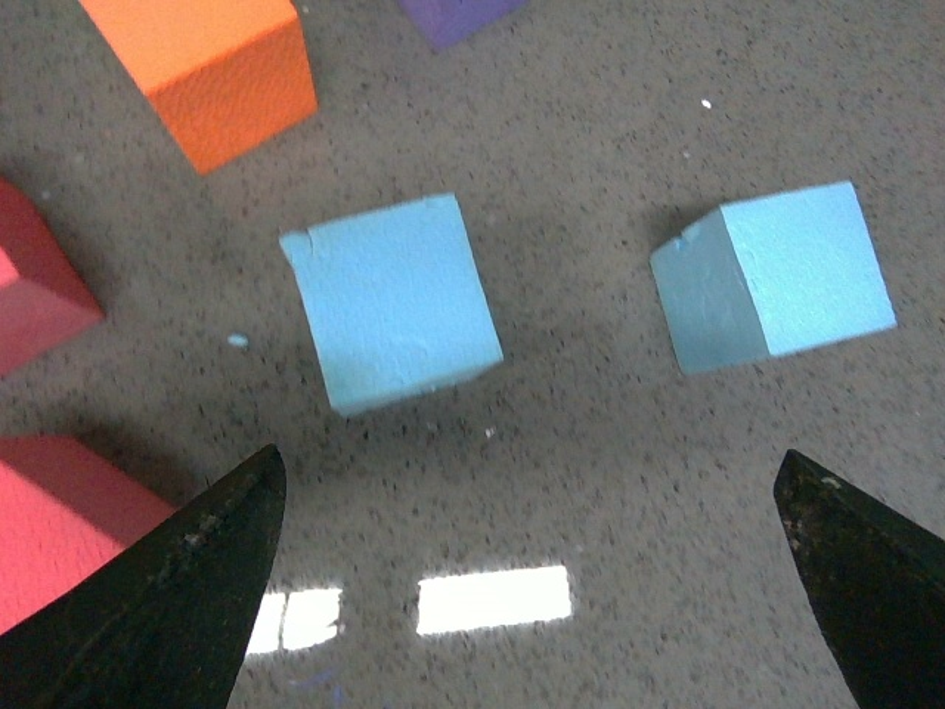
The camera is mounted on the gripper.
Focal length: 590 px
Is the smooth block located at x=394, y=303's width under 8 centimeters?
yes
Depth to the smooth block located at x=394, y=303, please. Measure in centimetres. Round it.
19 centimeters
